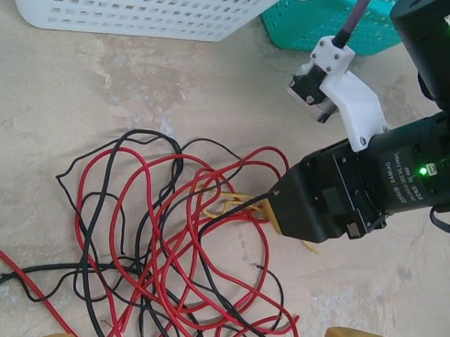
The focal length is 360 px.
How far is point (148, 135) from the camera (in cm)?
30.2
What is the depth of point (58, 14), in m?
0.262
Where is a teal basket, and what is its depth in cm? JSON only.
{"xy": [296, 23], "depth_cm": 37.1}
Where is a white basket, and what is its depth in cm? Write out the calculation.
Pixel: (181, 18)
Edge pixels: (26, 19), (250, 19)
Apparent size = 250 - 26 = 224 px
True size ≈ 19.0 cm
Distance from the camera = focal length × true size / apparent size = 360 × 19.0 / 224 = 30.5 cm
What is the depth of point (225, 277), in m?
0.283
